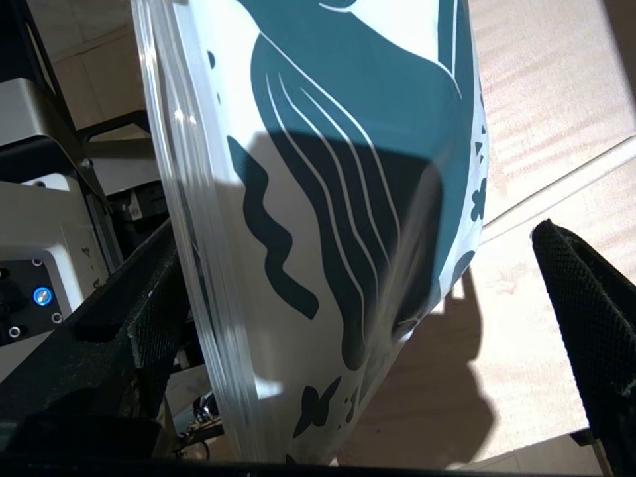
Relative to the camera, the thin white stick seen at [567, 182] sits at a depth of 22 centimetres.
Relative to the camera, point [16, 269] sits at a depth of 39 centimetres.
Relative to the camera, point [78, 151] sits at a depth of 41 centimetres.
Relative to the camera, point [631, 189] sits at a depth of 22 centimetres.
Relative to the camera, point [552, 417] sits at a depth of 22 centimetres.
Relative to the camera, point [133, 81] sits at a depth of 101 centimetres.
